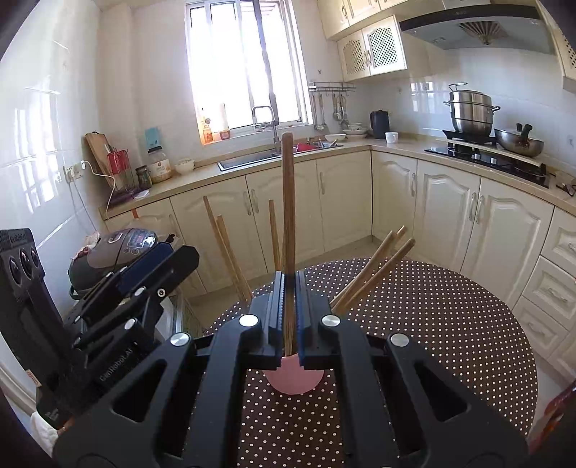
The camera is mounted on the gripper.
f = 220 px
How far back from the lens is pixel (161, 73)? (in centimeters)
115.7 cm

What's the distance to pixel (363, 47) from the camera position? (in centimeters)
131.5 cm

What's the range from the camera to pixel (385, 195)? (in centimeters)
140.3 cm

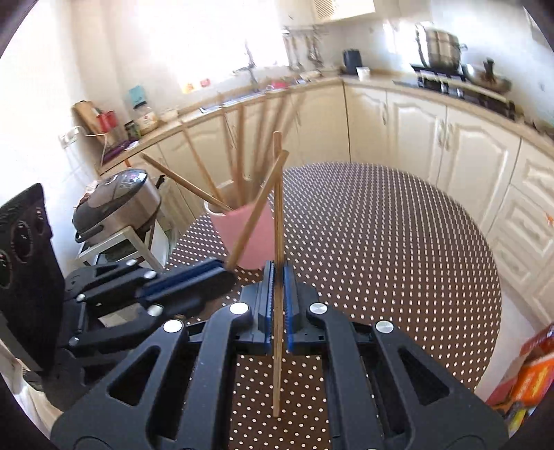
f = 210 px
How far back from the lens is pixel (105, 206)? (in centimeters)
51.5 cm

What's the distance to pixel (341, 93) from the camera position? (in centimeters)
129.8 cm

What's the range from the camera to pixel (270, 86)? (in centimeters)
135.6 cm

